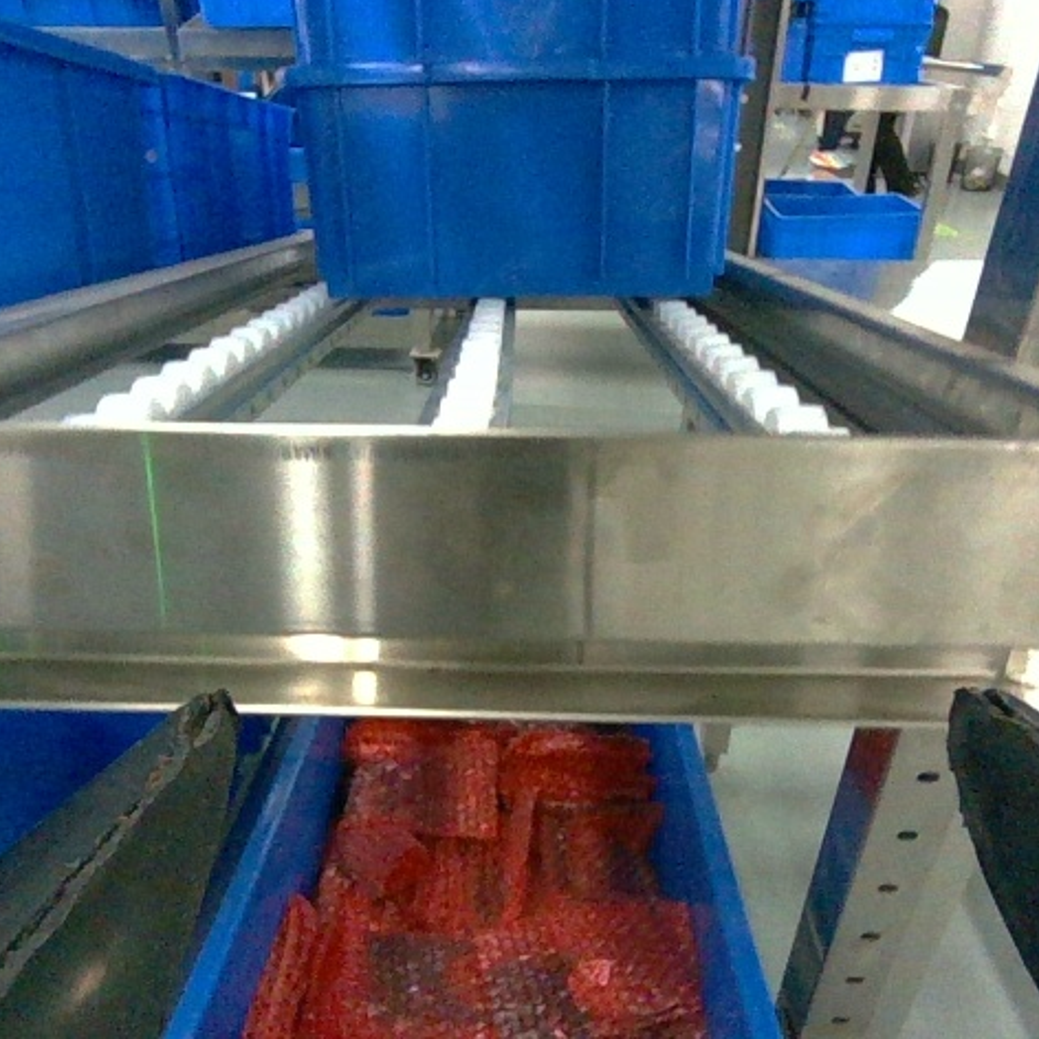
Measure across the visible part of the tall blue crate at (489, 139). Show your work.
Actual span ≈ 32.1 cm
Edge pixels: (307, 139), (734, 139)
Apparent span = 734 - 307 = 427 px
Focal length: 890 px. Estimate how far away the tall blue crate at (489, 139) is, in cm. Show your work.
Distance = focal length * actual span / apparent span = 890 * 32.1 / 427 = 66.9 cm
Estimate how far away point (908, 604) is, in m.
0.270
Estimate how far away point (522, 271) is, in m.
0.706
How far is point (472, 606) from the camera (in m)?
0.275
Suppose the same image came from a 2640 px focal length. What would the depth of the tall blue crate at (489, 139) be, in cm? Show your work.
Distance = focal length * actual span / apparent span = 2640 * 32.1 / 427 = 198.5 cm
